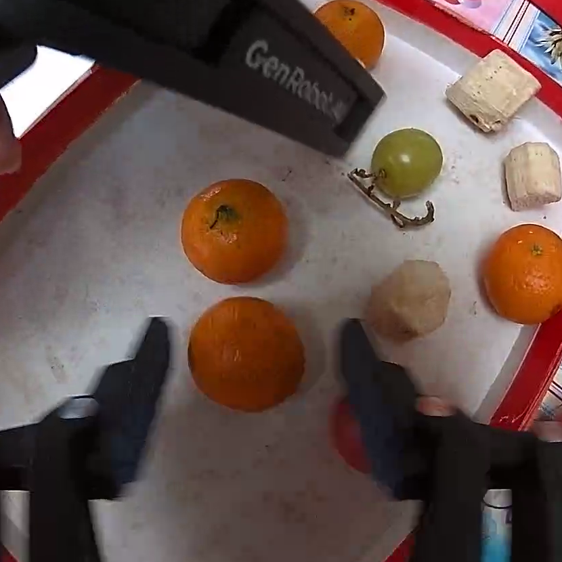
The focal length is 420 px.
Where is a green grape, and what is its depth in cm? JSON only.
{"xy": [408, 159], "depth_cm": 14.2}
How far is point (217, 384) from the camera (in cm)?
9.8
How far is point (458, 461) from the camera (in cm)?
6.0
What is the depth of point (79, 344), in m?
0.144
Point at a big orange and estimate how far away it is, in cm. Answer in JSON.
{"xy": [246, 354], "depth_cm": 9.7}
